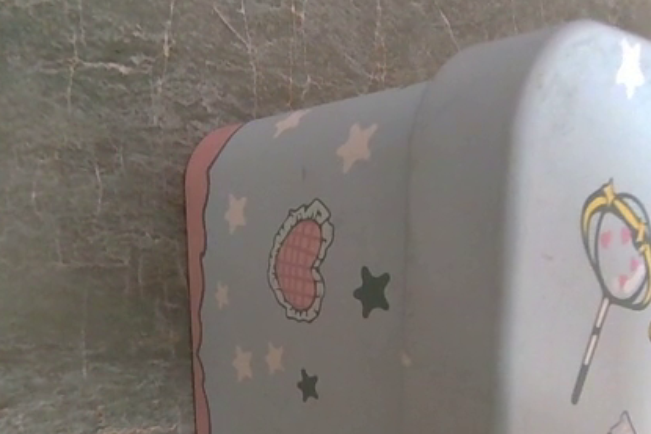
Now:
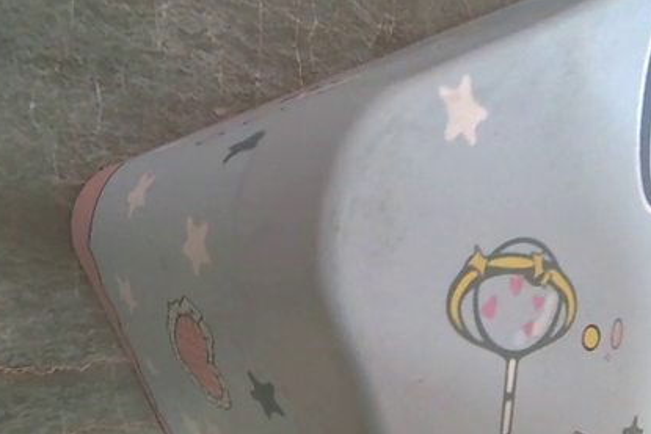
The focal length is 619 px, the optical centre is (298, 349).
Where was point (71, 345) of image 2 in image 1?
[81, 423]
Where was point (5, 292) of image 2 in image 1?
[15, 379]
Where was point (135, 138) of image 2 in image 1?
[136, 215]
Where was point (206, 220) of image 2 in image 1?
moved
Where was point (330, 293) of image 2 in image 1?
moved
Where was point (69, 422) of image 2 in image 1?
out of view
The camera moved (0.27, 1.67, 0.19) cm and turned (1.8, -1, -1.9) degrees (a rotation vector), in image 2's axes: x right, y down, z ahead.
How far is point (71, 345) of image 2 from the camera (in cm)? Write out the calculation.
Same point in image 1: (81, 423)
Lens distortion: small
Corrected for the turn = (81, 423) rotated by (-1.8, 1, 1.9) degrees = (90, 435)
Shift in y = 435 - 345 = 90 px
Pixels from centre = 435 - 349 = 86 px
Depth = (focal length * move down - pixels from centre * move ahead) / shift = (619 * 1.67 - 86 * 0.19) / 90 = (1033.73 - 16.34) / 90 = 1017.39 / 90 = 11.3 cm
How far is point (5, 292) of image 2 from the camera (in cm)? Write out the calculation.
Same point in image 1: (15, 379)
Lens distortion: small
Corrected for the turn = (15, 379) rotated by (-1.8, 1, 1.9) degrees = (26, 389)
Shift in y = 389 - 292 = 97 px
Pixels from centre = 389 - 349 = 40 px
Depth = (focal length * move down - pixels from centre * move ahead) / shift = (619 * 1.67 - 40 * 0.19) / 97 = (1033.73 - 7.6) / 97 = 1026.13 / 97 = 10.6 cm
